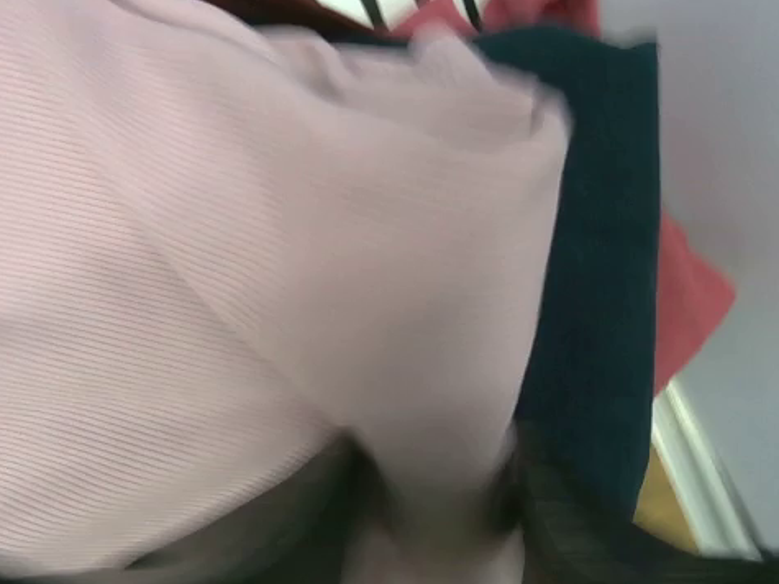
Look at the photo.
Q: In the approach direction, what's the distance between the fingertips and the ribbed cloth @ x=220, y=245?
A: 17 millimetres.
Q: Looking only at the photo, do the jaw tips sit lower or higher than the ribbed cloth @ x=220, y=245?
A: Lower.
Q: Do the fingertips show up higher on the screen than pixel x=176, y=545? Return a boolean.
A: True.
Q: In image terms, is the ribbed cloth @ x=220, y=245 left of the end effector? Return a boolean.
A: True
